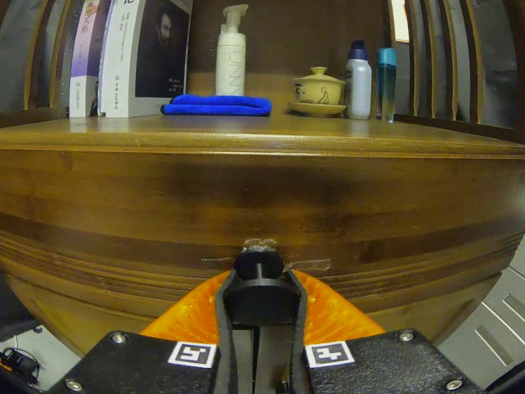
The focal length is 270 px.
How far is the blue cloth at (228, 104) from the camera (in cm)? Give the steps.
True size ≈ 13.5 cm
Opposite edges: (168, 104), (271, 105)
Apparent size = √((271 − 168)² + (105 − 104)²) = 103 px
Distance = focal length × true size ÷ apparent size = 270 × 13.5 ÷ 103 = 35.4 cm
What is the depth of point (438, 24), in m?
0.286
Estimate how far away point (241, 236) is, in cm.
14.2
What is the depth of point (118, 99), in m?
0.266
